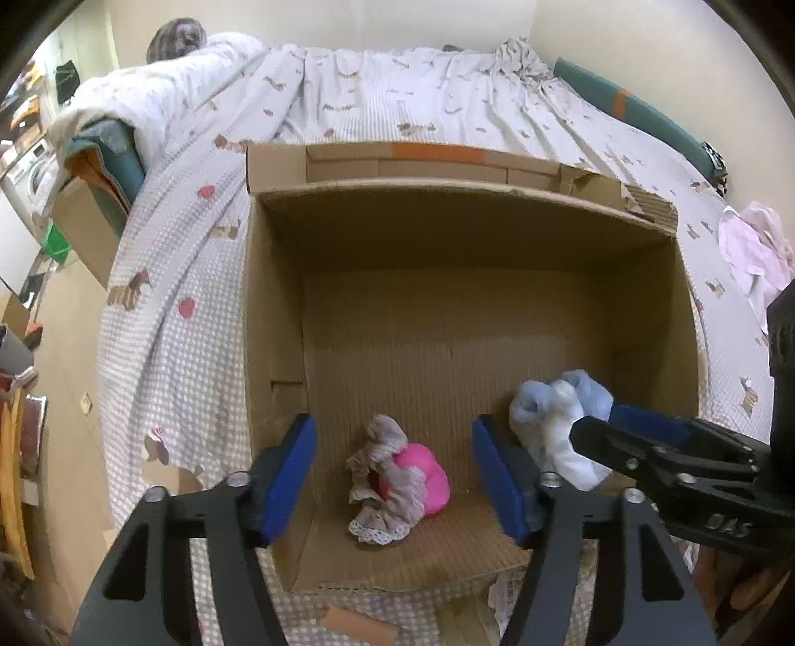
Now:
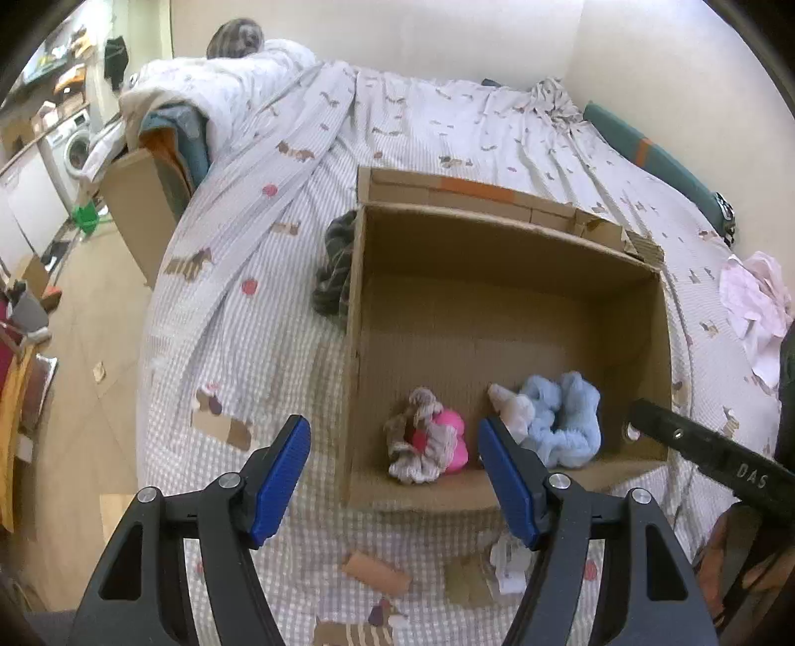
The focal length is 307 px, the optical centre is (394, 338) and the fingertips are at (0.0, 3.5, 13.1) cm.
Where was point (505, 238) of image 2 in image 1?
[474, 207]
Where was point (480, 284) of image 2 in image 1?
[449, 269]
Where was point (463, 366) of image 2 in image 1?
[436, 378]
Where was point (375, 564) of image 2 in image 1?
[356, 617]
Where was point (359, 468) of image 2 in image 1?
[320, 516]
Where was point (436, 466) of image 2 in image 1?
[403, 522]
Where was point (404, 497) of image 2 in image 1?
[366, 566]
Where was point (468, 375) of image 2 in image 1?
[444, 389]
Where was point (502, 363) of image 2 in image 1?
[486, 366]
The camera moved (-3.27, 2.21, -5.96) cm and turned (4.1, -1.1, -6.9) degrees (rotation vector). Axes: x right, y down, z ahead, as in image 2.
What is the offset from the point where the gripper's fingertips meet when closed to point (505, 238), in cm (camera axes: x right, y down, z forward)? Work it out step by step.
Match in image 1: (474, 207)
Lens distortion: too large to triangulate
Estimated depth: about 20.6 cm
Right of the camera: about 8.2 cm
Down from the camera: about -7.3 cm
From the fingertips = (right, down, depth) - fingertips = (8.2, -7.3, 20.6) - (0.0, 3.5, 13.1) = (8.2, -10.8, 7.5) cm
Between the fingers? no
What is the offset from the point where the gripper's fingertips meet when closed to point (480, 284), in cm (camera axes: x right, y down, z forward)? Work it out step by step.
Match in image 1: (449, 269)
Lens distortion: too large to triangulate
Estimated depth: about 29.2 cm
Right of the camera: about 8.6 cm
Down from the camera: about -5.3 cm
From the fingertips = (right, down, depth) - fingertips = (8.6, -5.3, 29.2) - (0.0, 3.5, 13.1) = (8.6, -8.8, 16.1) cm
Between the fingers? no
